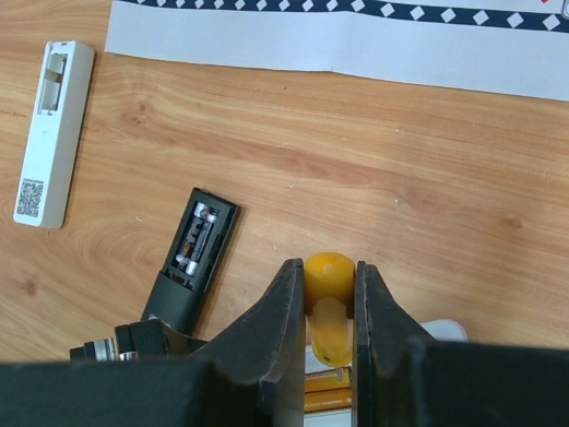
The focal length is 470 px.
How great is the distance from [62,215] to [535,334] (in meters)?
0.350

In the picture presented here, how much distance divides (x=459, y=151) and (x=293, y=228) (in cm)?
10.9

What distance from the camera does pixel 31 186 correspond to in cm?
38.5

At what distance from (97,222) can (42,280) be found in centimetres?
7.5

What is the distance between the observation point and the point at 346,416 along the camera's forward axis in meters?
0.243

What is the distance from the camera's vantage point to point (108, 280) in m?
0.362

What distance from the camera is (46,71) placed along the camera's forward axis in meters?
0.394

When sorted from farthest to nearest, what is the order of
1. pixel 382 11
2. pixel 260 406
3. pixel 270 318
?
pixel 382 11 > pixel 270 318 > pixel 260 406

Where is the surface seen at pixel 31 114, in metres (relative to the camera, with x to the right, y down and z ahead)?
(-0.221, -0.087, 0.431)

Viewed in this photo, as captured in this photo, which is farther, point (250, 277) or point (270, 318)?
point (250, 277)

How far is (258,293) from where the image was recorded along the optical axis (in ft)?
0.979

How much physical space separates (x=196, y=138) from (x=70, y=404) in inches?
12.38

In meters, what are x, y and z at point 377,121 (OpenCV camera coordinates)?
(0.055, -0.054, 0.274)

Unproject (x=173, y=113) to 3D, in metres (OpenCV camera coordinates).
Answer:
(-0.080, -0.073, 0.352)

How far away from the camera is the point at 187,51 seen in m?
0.349

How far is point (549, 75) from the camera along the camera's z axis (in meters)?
0.230

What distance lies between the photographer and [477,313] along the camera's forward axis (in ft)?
0.768

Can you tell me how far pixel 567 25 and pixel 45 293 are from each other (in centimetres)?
40.8

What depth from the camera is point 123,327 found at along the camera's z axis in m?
0.178

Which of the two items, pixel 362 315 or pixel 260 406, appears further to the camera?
pixel 362 315

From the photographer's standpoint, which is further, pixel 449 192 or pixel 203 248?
pixel 203 248

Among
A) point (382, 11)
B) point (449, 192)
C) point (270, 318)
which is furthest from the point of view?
point (382, 11)

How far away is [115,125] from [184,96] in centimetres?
6.8
